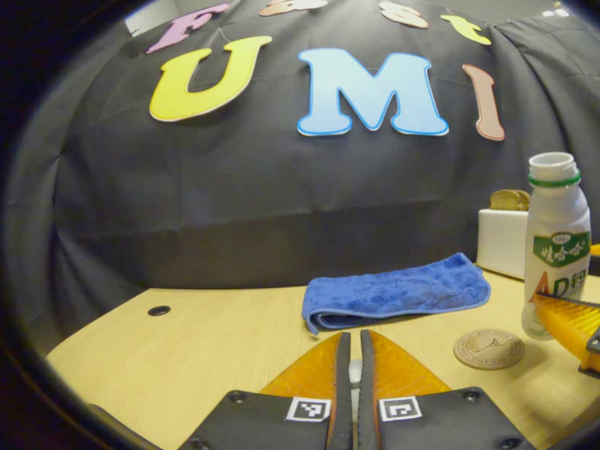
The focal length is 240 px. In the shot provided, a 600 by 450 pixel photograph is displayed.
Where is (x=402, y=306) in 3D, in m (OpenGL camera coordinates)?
(0.161, -0.154, -0.346)

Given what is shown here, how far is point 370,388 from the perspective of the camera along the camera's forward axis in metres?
0.069

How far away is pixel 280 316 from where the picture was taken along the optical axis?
0.446m

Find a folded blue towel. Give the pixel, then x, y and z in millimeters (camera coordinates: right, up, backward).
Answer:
[395,294], at (163, -141, -381)

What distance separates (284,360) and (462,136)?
2.339ft

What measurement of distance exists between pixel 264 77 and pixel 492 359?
810mm

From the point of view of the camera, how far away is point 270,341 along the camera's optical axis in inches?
13.65

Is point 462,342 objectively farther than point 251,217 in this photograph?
No

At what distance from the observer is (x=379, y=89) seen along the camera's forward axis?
0.514 meters

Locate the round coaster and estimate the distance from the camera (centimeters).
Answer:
(489, 349), 18.1 centimeters

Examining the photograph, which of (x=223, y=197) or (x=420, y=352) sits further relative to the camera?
(x=223, y=197)

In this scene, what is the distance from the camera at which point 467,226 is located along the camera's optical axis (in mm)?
534

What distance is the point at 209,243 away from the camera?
1.941 feet

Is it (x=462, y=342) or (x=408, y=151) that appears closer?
(x=462, y=342)

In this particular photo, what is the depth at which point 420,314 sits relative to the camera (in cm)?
34.1

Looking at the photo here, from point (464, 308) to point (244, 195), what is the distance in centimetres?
54.6

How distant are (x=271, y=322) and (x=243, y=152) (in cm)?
44.2

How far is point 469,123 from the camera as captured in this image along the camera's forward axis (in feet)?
1.634

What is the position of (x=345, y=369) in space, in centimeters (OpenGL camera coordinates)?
(1.6, -7.1, -8.6)
